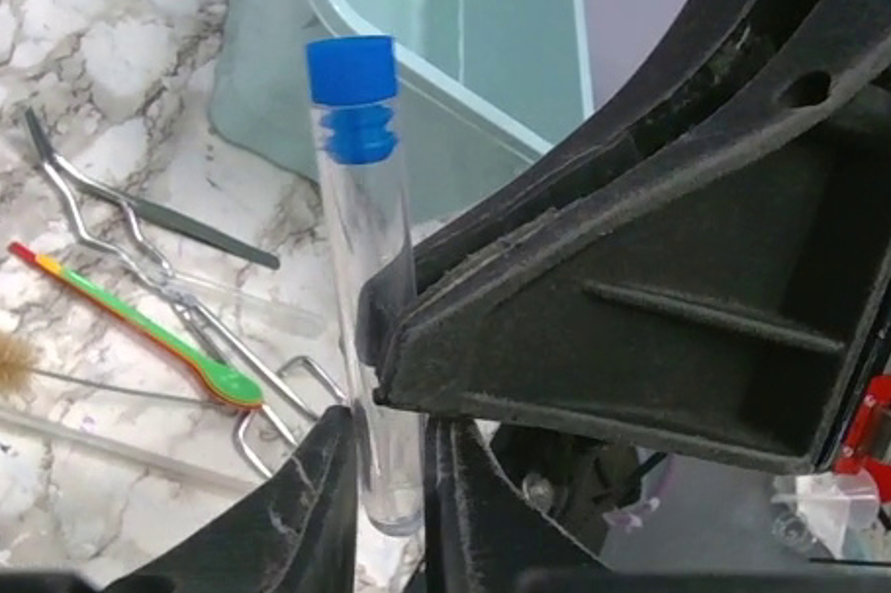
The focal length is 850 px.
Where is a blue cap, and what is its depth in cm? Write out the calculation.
Location: (349, 65)
Edges: (308, 74), (394, 67)
Size in pixels = √((394 − 308)² + (74 − 67)²) = 86 px
Real size ≈ 1.2 cm
Distance = focal length × real size / size in pixels = 850 × 1.2 / 86 = 11.9 cm
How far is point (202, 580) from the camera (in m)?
0.074
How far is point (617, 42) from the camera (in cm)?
78.2
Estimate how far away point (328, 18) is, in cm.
39.4
